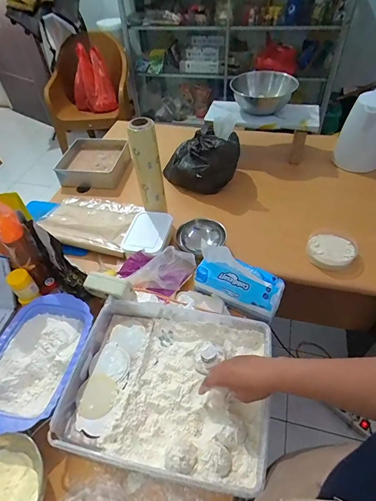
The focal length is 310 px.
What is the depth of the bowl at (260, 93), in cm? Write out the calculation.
Edge pixels: (229, 87), (298, 87)
Real size ≈ 23.3 cm
Size in the image = 298 - 229 = 69 px
Depth = focal length * real size / size in the image = 310 * 23.3 / 69 = 104.7 cm
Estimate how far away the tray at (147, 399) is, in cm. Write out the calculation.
Edge pixels: (53, 411), (267, 453)
Real size ≈ 41.9 cm
Size in the image = sqrt((267 - 53)^2 + (453 - 411)^2) = 218 px
Depth = focal length * real size / size in the image = 310 * 41.9 / 218 = 59.6 cm
